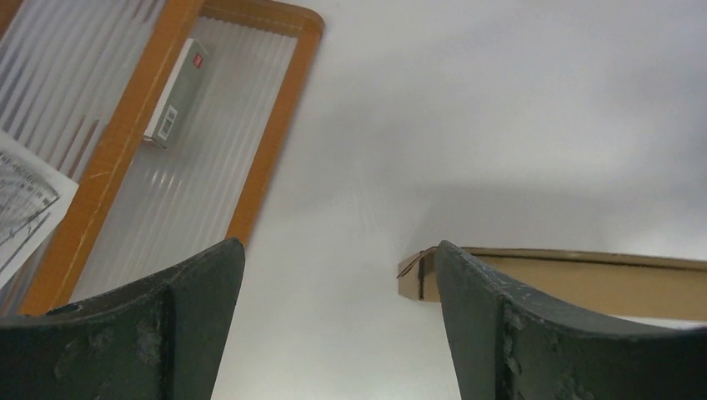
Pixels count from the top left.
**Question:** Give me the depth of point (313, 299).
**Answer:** 13.6 in

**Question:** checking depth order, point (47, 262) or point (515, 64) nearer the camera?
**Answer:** point (47, 262)

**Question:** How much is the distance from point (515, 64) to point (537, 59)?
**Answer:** 1.0 in

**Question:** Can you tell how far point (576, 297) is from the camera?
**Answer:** 8.2 in

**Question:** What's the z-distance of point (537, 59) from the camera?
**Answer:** 15.5 in

